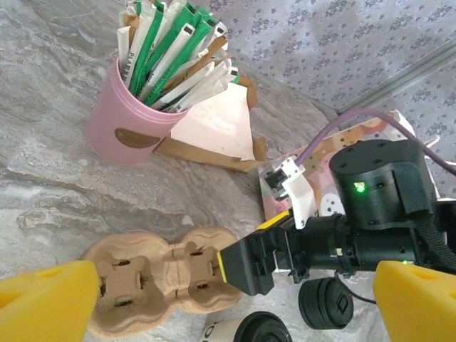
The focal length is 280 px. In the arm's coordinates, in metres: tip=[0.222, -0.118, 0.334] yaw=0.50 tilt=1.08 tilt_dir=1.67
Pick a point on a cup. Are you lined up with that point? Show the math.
Cup: at (124, 128)
Going straight down, the gripper lands at: (72, 310)
Error right in the picture ≈ -0.007 m (measured in the arm's xy plane; from this camera angle, the point appears right of the landing spot)
Error up in the picture ≈ 0.198 m
Picture right, in the arm's axes = (cos(yaw), sin(yaw)) = (cos(0.50), sin(0.50)) = (0.878, 0.479)
Picture up, in the arm's axes = (-sin(yaw), cos(yaw)) = (-0.479, 0.878)
Move = error right × picture right + error up × picture up = -0.007 × (0.878, 0.479) + 0.198 × (-0.479, 0.878) = (-0.101, 0.170) m
New position = tip + move = (0.222, -0.118) + (-0.101, 0.170) = (0.121, 0.052) m
Length of the move = √((-0.101)² + 0.170²) = 0.198 m
Lined up (within 0.02 m)? 0.198 ≥ 0.02, so no
